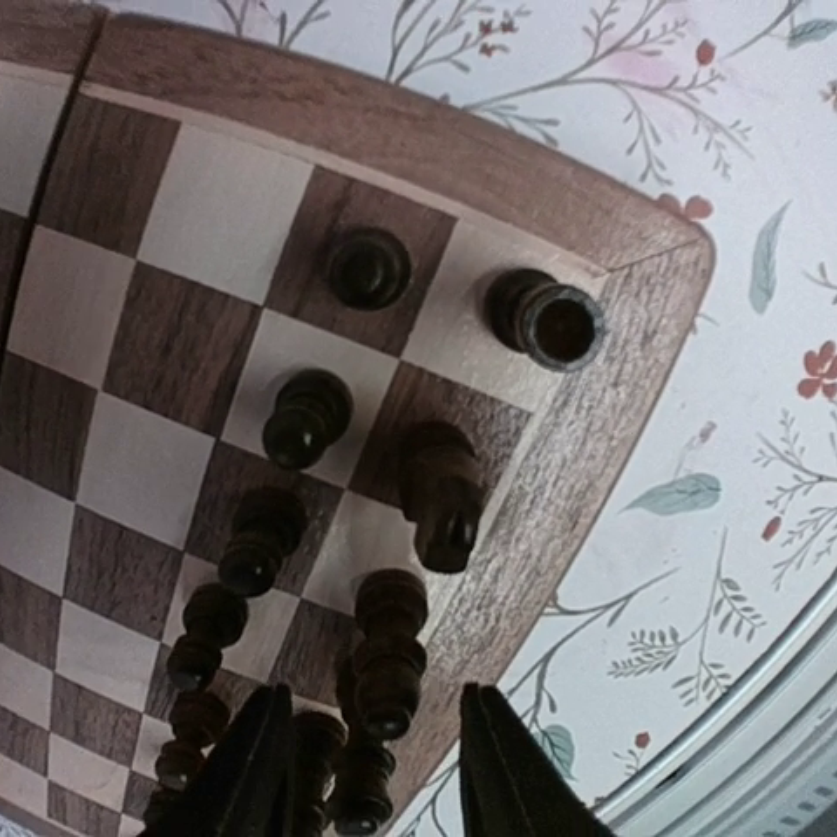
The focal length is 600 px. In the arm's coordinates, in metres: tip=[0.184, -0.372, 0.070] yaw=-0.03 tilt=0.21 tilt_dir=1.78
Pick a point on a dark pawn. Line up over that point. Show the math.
Dark pawn: pixel (313, 414)
Spot straight below the gripper: (378, 701)
Gap right in the image: about -0.011 m
Gap up in the image: about 0.048 m
Image right, in the arm's axes = (cos(yaw), sin(yaw)) = (cos(-0.03), sin(-0.03)) = (1.000, -0.030)
Image up, in the arm's axes = (-sin(yaw), cos(yaw)) = (0.030, 1.000)
Move = gap right * image right + gap up * image up = -0.011 * (1.000, -0.030) + 0.048 * (0.030, 1.000) = (-0.010, 0.048) m
New position = tip + move = (0.184, -0.372) + (-0.010, 0.048) = (0.174, -0.324) m
Length of the move = sqrt((-0.010)^2 + 0.048^2) = 0.049 m
Lined up to begin with (within 0.02 m)? 0.049 >= 0.02, so no
